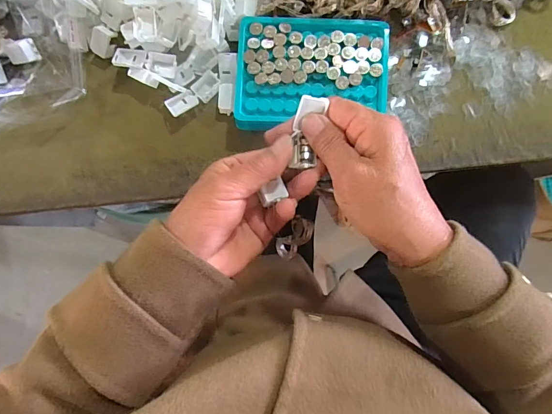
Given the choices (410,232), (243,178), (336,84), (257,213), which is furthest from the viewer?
(336,84)

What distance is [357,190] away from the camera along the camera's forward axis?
0.753ft

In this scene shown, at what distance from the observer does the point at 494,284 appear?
0.23m

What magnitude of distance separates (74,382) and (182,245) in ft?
0.35

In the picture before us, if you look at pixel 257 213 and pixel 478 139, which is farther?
pixel 478 139

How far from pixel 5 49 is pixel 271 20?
24.2 cm

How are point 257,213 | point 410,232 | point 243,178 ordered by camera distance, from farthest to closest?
point 257,213, point 243,178, point 410,232

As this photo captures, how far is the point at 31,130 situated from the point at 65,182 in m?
0.06

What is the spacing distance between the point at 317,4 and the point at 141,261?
0.25 metres

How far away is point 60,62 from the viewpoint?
13.00 inches

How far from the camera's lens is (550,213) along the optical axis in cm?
75.2

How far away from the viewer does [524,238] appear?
15.31 inches

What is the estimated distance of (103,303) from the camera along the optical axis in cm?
23.6

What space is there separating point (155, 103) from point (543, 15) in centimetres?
36.9

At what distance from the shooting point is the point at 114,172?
341mm

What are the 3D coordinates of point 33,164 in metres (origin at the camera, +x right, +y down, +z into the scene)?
(-0.228, -0.040, 0.342)

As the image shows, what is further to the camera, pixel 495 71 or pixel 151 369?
pixel 495 71

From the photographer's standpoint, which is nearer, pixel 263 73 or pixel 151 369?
pixel 151 369

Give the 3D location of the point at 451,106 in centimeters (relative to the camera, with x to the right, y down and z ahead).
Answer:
(16.2, -9.3, 33.7)

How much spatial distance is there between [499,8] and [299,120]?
240mm

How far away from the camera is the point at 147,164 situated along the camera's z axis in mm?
339

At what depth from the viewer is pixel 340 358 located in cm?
22.3

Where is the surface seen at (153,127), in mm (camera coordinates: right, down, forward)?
(-116, -74, 343)
